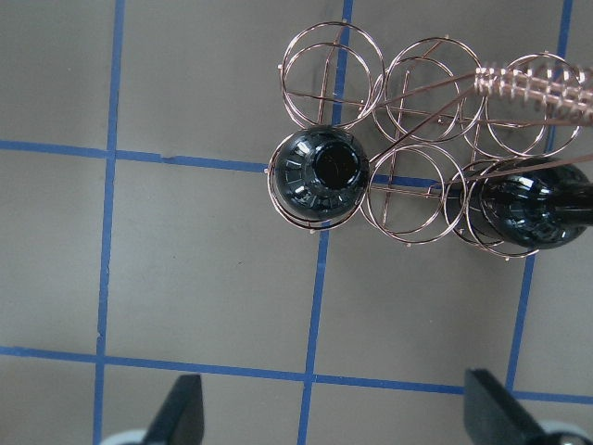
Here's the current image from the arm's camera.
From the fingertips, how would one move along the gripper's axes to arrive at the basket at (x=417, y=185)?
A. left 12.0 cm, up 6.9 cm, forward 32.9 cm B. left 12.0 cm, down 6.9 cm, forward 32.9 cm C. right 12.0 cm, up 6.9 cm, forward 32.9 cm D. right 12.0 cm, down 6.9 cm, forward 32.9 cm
C
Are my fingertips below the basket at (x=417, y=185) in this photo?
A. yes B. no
A
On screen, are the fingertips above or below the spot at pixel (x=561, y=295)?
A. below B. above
A
